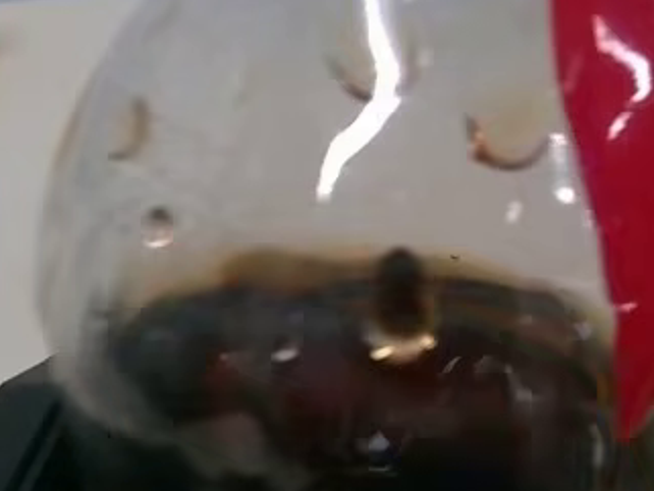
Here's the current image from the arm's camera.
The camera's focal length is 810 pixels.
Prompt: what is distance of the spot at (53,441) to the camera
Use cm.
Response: 7.0cm

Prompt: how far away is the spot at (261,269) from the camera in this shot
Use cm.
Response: 9.0cm

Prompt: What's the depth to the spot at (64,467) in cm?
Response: 7.1cm

